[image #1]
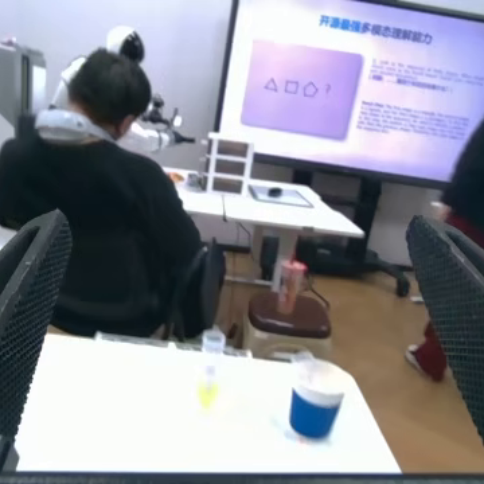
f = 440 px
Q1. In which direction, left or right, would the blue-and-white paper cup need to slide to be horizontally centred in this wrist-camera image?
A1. left

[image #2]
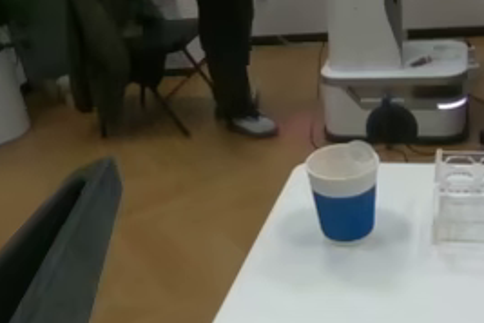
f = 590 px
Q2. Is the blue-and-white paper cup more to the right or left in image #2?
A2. right

